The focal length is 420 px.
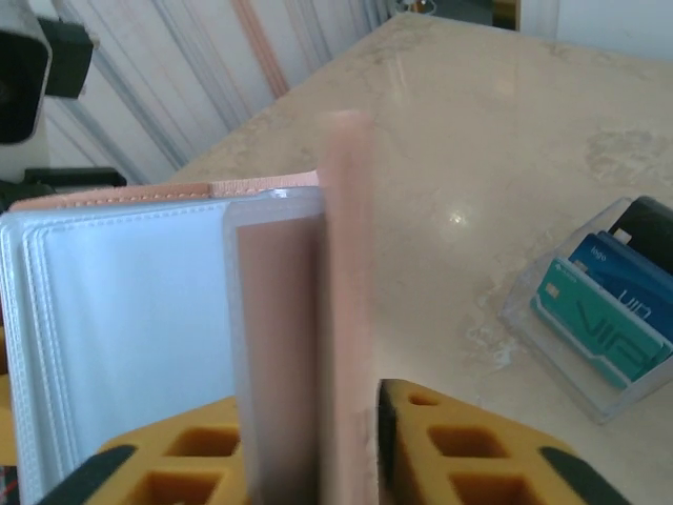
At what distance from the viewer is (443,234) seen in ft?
1.380

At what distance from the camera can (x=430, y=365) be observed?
1.125 feet

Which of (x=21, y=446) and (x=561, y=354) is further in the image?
(x=561, y=354)

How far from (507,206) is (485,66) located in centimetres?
26.6

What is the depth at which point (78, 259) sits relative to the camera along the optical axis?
0.099 m

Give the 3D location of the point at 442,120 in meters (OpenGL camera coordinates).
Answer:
(0.139, 0.166, -0.530)

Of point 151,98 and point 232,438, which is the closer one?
point 232,438

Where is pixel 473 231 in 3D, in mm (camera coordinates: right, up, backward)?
(139, 18, -410)

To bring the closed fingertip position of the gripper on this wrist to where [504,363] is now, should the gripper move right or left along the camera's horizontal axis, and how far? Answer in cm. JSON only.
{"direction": "right", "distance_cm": 13.4}

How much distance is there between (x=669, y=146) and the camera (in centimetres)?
40.0

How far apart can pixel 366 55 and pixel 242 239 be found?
0.728 metres

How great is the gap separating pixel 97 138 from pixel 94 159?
0.034m

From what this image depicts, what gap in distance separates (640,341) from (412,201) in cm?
25.2

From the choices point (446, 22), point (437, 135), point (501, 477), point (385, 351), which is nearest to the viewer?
point (501, 477)

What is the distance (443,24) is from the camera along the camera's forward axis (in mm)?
678

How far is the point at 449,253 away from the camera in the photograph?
404 mm

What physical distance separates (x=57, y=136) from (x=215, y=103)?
0.787ft

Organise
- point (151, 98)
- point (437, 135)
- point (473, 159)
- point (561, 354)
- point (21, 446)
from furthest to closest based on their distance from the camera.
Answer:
1. point (151, 98)
2. point (437, 135)
3. point (473, 159)
4. point (561, 354)
5. point (21, 446)

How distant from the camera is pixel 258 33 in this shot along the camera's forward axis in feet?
2.237

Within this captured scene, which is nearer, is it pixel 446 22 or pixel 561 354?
pixel 561 354

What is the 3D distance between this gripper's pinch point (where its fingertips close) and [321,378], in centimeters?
4.5

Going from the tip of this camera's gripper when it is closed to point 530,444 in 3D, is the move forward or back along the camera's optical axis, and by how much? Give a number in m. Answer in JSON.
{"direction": "back", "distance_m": 0.030}

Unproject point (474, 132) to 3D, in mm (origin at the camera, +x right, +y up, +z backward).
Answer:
(170, 142, -497)

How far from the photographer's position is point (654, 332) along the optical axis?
25.5 centimetres

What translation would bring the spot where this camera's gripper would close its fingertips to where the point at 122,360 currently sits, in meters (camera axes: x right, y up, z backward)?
(-0.053, 0.006, -0.009)

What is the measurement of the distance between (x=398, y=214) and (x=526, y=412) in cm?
23.3

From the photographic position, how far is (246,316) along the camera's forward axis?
0.162 ft
